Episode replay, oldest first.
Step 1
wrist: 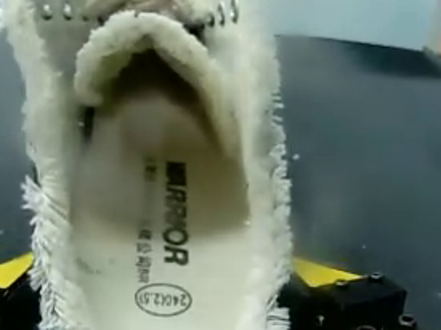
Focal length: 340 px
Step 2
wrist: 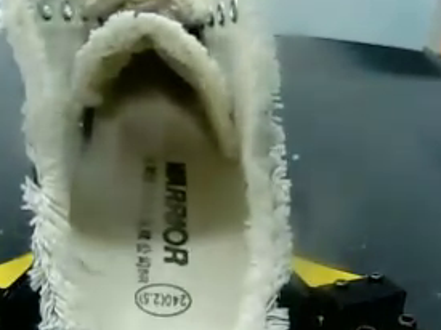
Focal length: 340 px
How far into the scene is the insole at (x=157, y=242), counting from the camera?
About 11.5 centimetres.
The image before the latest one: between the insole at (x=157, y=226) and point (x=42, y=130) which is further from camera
The insole at (x=157, y=226).
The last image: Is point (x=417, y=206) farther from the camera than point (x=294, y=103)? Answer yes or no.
No.
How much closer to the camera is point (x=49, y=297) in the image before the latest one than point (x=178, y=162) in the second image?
7.1 centimetres.
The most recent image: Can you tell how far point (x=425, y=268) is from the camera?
About 14.8 centimetres.
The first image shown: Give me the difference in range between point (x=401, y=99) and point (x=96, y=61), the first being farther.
About 18.1 centimetres.
